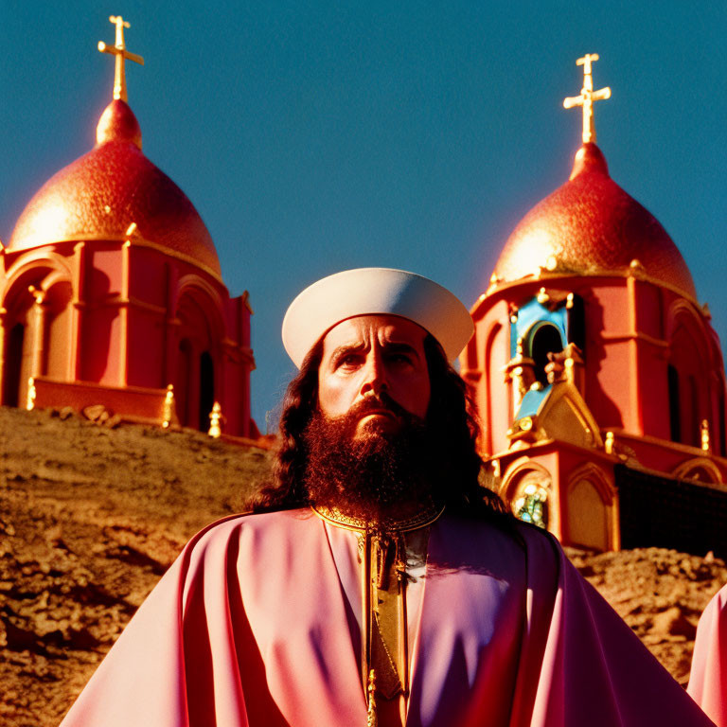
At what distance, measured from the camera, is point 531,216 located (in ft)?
84.2

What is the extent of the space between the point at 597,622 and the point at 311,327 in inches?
47.9

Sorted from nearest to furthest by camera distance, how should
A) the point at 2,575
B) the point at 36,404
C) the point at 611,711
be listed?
the point at 611,711 < the point at 2,575 < the point at 36,404

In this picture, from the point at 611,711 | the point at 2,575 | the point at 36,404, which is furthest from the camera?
the point at 36,404

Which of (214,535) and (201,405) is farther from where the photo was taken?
(201,405)

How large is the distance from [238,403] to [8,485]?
7326 millimetres

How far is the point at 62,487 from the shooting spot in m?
19.6

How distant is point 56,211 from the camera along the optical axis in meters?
25.7

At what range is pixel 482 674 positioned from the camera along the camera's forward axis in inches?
160

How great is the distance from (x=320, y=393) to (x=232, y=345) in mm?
22128

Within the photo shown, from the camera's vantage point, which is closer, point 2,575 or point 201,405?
point 2,575

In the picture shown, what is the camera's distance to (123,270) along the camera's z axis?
25125 millimetres

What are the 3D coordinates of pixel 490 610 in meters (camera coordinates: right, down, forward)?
(0.33, 0.65, 4.18)

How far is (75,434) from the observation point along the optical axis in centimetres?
2211

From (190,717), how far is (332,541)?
0.64m

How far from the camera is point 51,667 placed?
14016 mm

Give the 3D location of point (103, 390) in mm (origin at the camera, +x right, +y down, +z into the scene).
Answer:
(-3850, 400, 23547)

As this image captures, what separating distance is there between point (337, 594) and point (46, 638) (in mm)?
11008

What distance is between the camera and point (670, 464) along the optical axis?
931 inches

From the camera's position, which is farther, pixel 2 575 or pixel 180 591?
pixel 2 575

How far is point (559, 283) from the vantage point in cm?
2461

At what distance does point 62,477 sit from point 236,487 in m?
2.31

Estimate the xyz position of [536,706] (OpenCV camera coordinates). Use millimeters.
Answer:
(432, 857, 3971)
